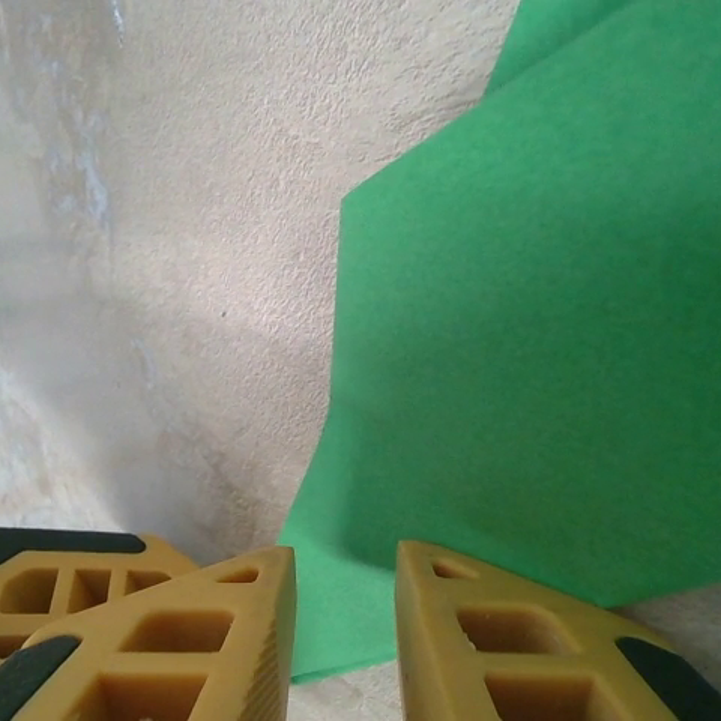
In camera terms, does the TCP go up or down to point at the green paper seen at (580, 367)?
Answer:
up
Does the end effector need a leftward or rightward shift to align with the green paper seen at (580, 367)?
Answer:
right
